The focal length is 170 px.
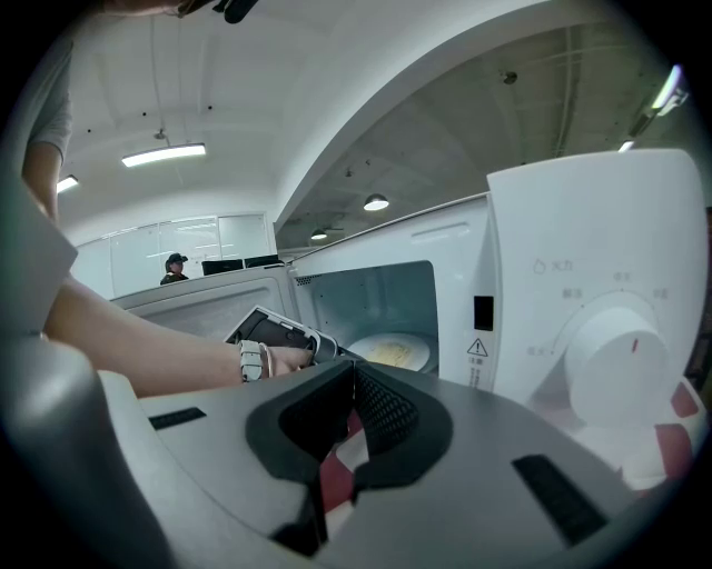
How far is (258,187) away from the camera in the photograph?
113.32 inches

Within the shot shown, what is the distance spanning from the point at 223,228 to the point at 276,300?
3.450 m

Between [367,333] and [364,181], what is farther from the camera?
[364,181]

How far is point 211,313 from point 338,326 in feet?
0.904

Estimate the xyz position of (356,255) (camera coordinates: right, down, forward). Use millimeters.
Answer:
(0, -29, 169)

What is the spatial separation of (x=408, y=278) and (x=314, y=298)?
24.4 centimetres

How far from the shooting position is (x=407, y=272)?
1.401ft

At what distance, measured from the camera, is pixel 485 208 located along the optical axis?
75 mm

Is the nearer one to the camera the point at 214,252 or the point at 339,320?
the point at 339,320

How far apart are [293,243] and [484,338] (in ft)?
19.780

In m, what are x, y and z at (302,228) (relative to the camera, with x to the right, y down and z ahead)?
(-1.929, -1.922, 5.569)

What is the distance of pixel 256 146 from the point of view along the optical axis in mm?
2398

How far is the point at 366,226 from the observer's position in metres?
6.529

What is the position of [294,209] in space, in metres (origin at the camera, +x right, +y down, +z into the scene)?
(-1.093, -1.284, 2.682)

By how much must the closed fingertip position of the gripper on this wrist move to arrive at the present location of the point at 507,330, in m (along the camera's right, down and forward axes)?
(0.075, -0.031, -0.047)

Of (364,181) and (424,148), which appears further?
(364,181)

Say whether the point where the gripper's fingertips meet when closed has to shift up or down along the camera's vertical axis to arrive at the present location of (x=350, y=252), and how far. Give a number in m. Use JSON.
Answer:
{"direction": "up", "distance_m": 0.085}

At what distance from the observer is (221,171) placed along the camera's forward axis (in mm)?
2380

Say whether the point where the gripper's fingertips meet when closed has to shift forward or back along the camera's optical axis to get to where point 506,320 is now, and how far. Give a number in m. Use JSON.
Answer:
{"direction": "back", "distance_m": 0.047}

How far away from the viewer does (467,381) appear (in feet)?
0.335

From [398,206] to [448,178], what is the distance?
2120 millimetres

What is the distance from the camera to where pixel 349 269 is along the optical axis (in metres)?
0.184

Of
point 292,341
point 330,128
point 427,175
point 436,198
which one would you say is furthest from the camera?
point 436,198

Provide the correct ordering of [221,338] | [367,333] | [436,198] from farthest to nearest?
[436,198] > [367,333] > [221,338]

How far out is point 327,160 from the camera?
1533mm

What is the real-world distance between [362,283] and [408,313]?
0.155 meters

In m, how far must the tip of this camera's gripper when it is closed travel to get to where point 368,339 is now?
0.267
